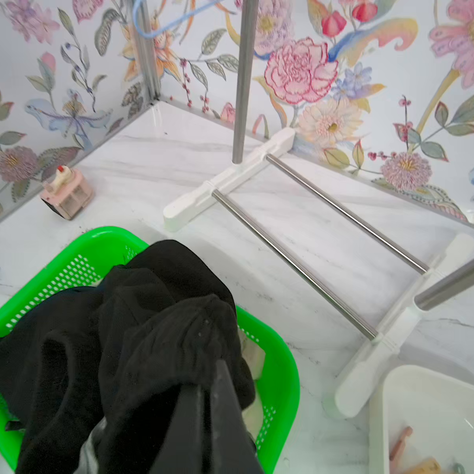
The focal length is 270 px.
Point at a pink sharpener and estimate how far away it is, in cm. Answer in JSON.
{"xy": [67, 193], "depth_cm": 52.8}
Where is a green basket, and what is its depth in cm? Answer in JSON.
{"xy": [101, 249], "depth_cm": 44.2}
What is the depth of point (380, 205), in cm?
56.5
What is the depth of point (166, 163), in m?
0.654
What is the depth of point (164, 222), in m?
0.528
